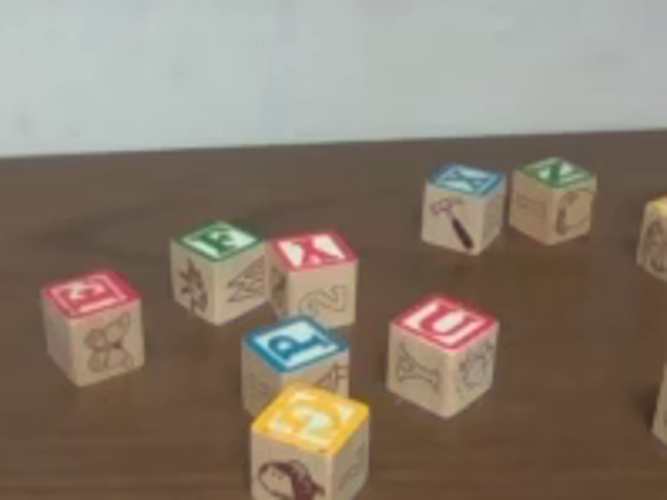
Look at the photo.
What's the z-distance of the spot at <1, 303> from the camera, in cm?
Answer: 47.3 cm
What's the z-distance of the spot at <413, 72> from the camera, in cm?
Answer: 63.2 cm
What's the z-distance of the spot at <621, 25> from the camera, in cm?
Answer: 63.6 cm
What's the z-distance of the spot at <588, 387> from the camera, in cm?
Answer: 42.5 cm
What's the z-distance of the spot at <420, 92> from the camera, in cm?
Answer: 63.8 cm
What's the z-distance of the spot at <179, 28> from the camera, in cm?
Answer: 60.3 cm
